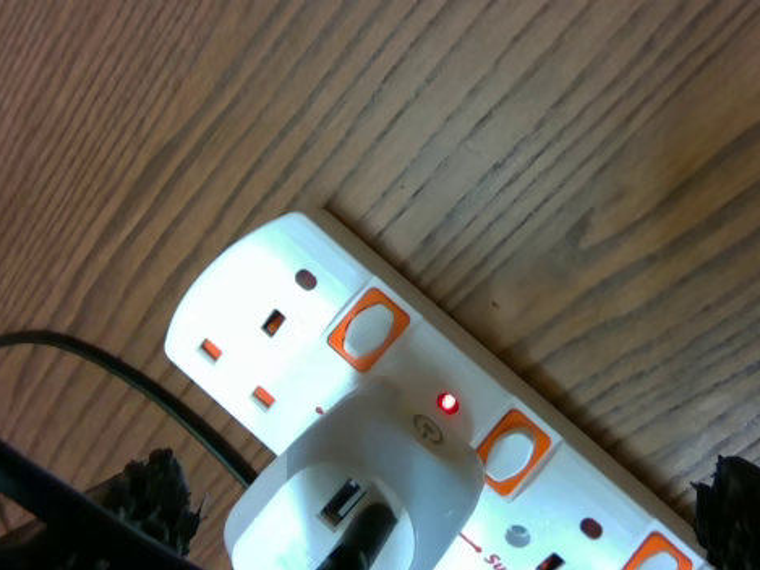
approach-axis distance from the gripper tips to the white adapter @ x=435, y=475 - 2.9 centimeters
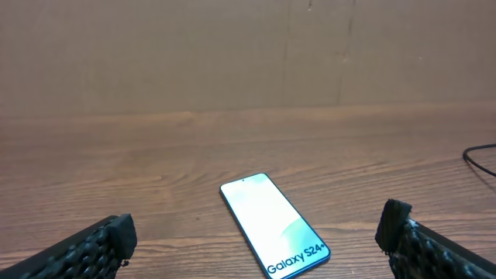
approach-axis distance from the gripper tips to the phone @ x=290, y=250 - 11.8 centimeters
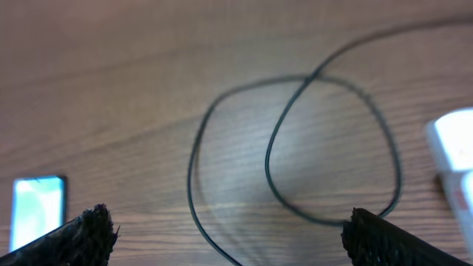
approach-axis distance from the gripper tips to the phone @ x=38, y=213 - 17.4 centimeters
